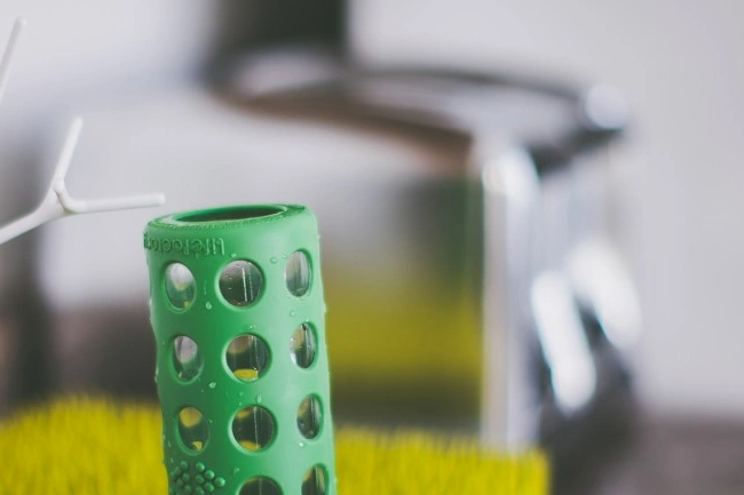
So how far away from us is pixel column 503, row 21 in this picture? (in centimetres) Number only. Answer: 132.8
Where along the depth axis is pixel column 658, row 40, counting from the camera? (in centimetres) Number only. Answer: 126.6
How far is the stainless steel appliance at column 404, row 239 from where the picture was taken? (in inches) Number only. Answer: 39.2
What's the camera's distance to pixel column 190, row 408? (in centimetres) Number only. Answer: 69.4
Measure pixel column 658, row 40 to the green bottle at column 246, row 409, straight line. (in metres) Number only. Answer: 0.674
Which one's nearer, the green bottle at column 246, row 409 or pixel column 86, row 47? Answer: green bottle at column 246, row 409
